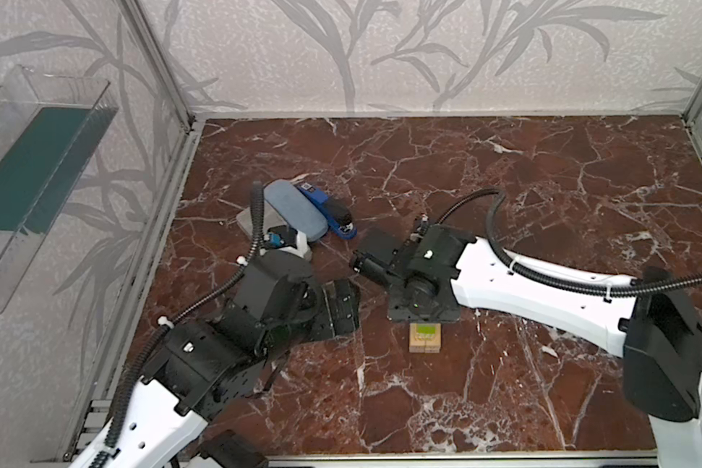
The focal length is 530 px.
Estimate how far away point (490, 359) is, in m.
0.88
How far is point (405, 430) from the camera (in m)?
0.81
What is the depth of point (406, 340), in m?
0.89
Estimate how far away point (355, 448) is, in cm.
79.7
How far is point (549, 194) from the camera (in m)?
1.10
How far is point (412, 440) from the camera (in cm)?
80.2
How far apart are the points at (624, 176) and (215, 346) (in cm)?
90.8
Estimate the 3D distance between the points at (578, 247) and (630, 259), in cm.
9.7
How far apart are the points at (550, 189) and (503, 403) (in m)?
0.45
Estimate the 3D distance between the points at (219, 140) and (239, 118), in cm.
7.1
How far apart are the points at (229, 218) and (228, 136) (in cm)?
23.6
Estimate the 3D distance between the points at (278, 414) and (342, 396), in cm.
10.0
